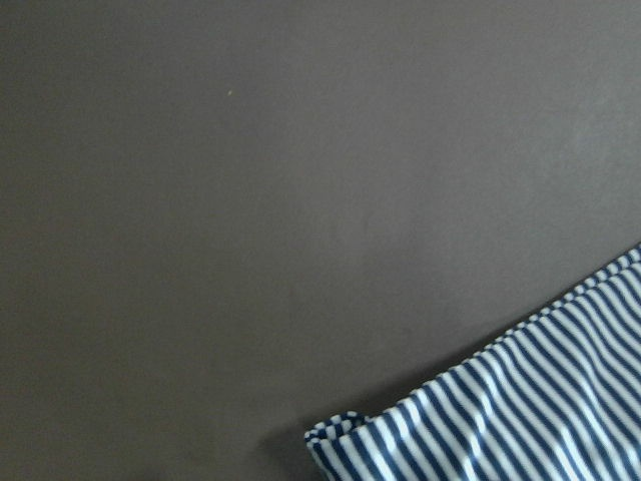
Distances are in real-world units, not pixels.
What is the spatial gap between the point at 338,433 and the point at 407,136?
119mm

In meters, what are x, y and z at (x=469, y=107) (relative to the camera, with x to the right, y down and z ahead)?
(0.062, -0.057, 0.196)

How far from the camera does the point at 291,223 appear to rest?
18.2 cm

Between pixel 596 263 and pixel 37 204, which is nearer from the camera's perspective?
pixel 37 204

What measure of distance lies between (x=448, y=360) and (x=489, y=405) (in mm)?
22

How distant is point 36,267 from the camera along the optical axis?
169 mm

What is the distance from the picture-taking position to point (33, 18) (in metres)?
0.178

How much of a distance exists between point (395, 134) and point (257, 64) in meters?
0.062

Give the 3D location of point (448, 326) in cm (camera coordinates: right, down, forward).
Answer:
(5.1, 3.3, 18.6)

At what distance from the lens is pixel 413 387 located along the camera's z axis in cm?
18.2

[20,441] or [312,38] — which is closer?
[20,441]

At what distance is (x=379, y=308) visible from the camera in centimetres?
18.4

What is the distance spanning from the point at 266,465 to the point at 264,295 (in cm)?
6.3

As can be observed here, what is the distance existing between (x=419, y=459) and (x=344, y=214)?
0.094 metres

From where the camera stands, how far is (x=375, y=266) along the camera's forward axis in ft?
0.607

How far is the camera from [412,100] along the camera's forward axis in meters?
0.193

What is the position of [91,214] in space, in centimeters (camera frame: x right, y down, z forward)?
(-8.5, -1.1, 17.3)

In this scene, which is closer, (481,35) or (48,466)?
(48,466)

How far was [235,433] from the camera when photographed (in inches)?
6.79

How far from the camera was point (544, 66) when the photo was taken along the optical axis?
20.3 centimetres
